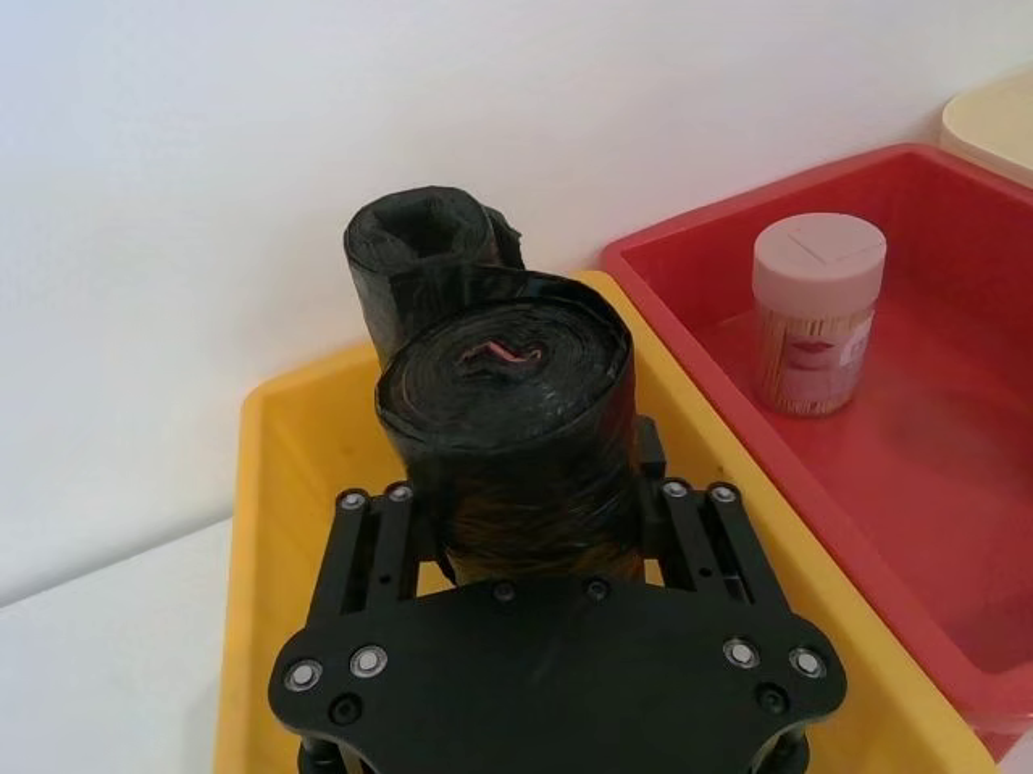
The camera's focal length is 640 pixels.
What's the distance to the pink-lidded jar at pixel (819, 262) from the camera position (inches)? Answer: About 10.0 inches.
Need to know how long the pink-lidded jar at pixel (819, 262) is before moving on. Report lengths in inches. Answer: Looks like 3.6 inches.
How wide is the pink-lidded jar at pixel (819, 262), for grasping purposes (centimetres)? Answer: My estimate is 4.6 centimetres.
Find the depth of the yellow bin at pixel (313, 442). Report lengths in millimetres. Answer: Somewhere near 311 millimetres.
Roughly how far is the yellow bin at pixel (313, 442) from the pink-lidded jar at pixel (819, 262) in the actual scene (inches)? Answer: They're about 9.5 inches apart.
